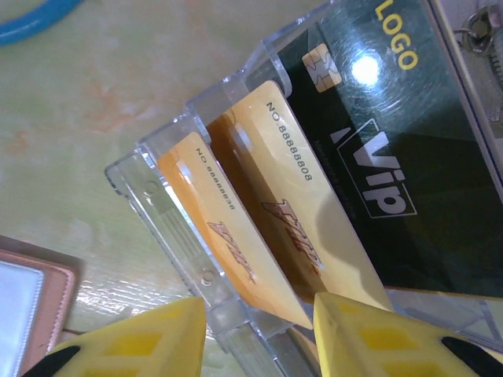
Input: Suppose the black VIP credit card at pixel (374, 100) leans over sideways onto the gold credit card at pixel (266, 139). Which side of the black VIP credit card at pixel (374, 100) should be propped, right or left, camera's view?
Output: left
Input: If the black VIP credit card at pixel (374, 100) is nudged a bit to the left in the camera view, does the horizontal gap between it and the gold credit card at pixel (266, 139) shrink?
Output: yes
